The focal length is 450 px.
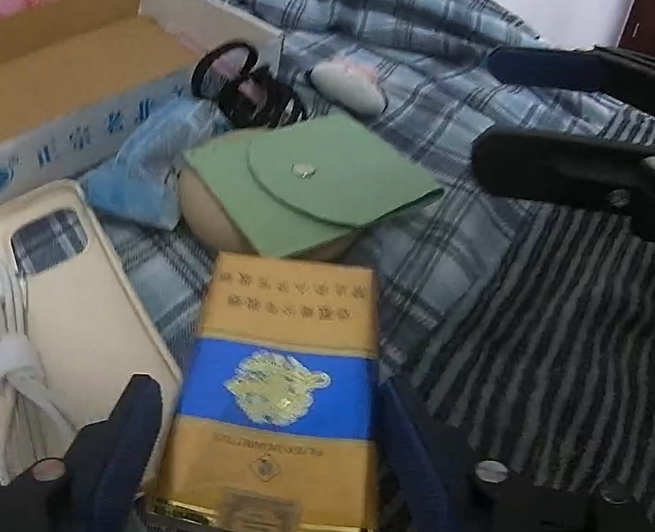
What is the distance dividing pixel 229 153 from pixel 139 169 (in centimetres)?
3.8

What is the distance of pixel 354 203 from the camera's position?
0.171 metres

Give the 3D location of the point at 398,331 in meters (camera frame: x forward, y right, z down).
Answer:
(0.167, 0.027, 0.025)

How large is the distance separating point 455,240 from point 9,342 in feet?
0.601

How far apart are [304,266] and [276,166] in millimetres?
56

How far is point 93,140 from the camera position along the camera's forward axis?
0.620 feet

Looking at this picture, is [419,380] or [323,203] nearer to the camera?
[419,380]

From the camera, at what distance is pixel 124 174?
16.3cm

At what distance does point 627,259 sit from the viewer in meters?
0.186

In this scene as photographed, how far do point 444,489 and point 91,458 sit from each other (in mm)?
66

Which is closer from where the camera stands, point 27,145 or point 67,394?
point 67,394

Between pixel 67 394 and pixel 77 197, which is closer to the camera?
pixel 67 394

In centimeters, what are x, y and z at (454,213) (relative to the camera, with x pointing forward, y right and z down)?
(20.6, 6.1, -2.5)

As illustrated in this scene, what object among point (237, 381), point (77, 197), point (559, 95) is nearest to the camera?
point (237, 381)

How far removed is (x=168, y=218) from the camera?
0.171 metres

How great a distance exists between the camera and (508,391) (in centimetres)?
14.2

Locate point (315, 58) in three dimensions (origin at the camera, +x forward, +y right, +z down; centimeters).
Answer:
(31.1, -0.5, -15.6)

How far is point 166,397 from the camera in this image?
133 millimetres

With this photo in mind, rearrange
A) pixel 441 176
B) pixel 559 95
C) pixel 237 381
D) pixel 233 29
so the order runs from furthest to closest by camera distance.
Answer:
1. pixel 559 95
2. pixel 233 29
3. pixel 441 176
4. pixel 237 381

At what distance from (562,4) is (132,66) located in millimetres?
1513

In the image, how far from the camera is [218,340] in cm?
11.9

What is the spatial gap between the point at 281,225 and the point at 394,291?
0.178 ft

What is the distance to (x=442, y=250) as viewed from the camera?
19.1 cm
